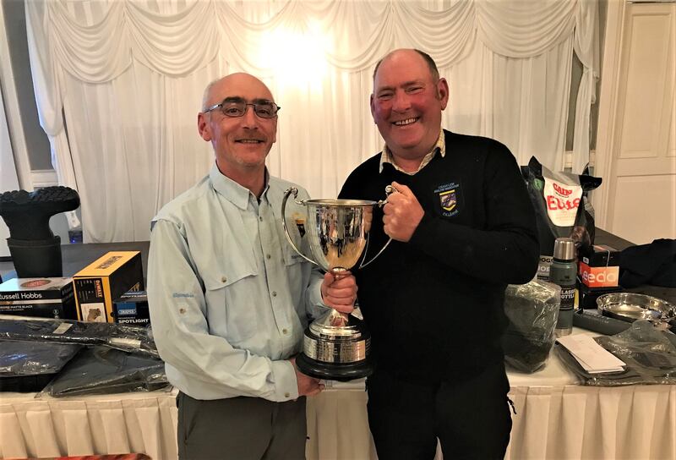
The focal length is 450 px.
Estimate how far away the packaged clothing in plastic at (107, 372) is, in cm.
128.6
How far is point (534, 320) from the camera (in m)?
1.293
